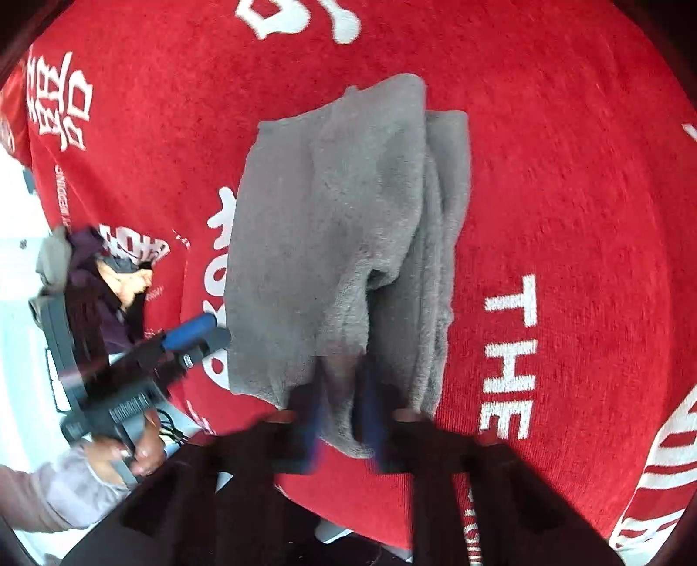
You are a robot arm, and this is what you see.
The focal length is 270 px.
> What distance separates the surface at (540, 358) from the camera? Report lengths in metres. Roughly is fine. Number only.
0.12
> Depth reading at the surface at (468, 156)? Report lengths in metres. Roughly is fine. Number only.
0.15
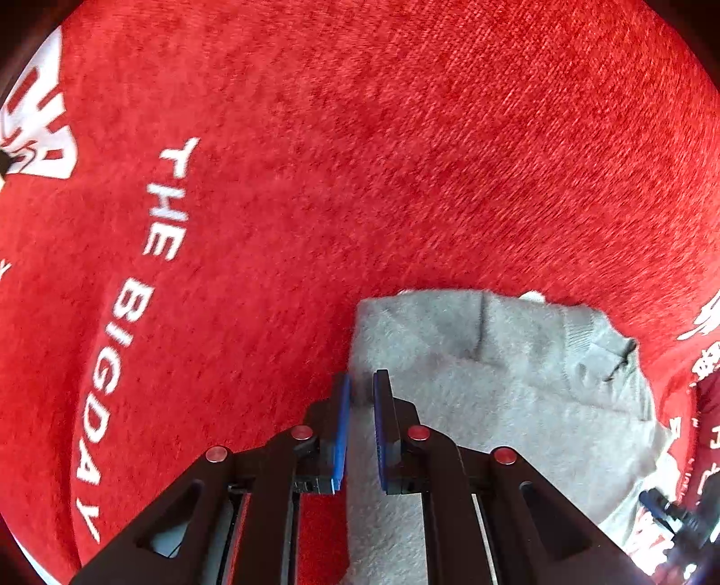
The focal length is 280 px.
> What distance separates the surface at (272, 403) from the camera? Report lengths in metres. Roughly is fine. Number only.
0.13
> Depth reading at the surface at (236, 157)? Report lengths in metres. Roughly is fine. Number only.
0.16
